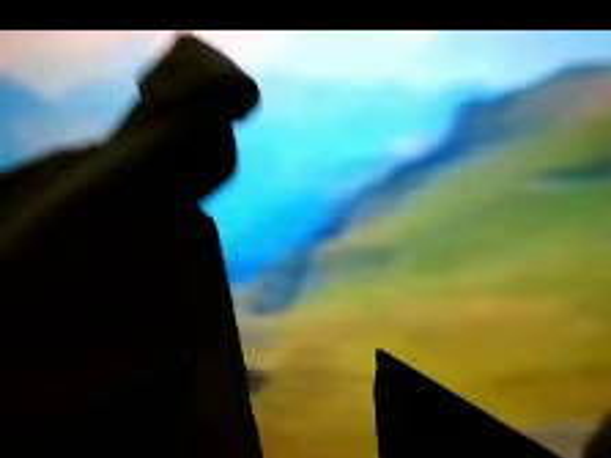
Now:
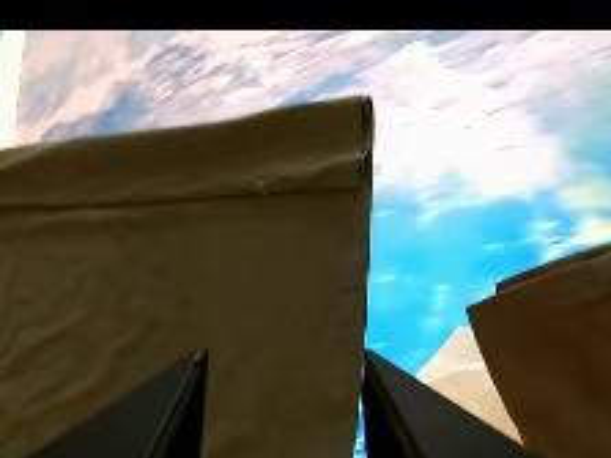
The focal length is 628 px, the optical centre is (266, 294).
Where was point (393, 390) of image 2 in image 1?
on the gripper
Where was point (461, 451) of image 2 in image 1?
on the gripper
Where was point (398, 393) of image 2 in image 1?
on the gripper
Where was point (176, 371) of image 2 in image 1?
on the gripper
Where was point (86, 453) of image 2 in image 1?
on the gripper
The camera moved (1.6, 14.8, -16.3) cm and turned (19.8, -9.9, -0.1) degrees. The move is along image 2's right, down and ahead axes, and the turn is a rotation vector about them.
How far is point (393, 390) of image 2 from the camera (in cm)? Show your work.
Match in image 1: it moves with the camera, so can't triangulate
Estimated depth ~ 13.8 cm
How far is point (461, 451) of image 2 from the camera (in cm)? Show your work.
Match in image 1: it moves with the camera, so can't triangulate
Estimated depth ~ 11.0 cm
